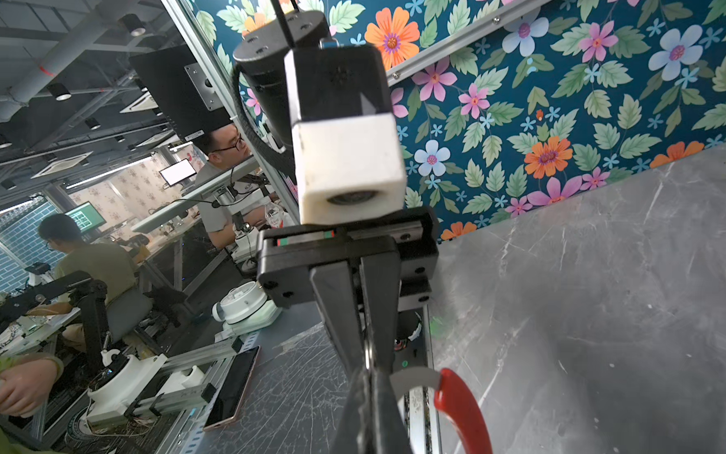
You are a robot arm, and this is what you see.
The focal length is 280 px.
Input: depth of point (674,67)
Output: 54.1 centimetres.
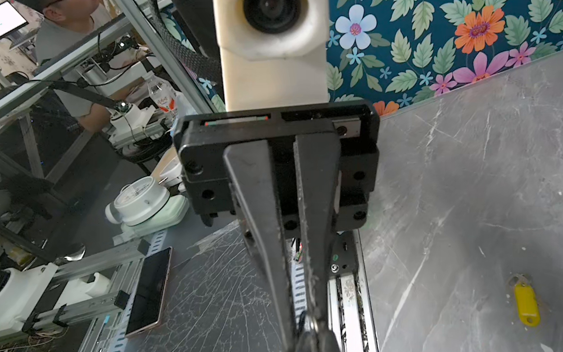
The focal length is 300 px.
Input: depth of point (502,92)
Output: 56.7 centimetres.
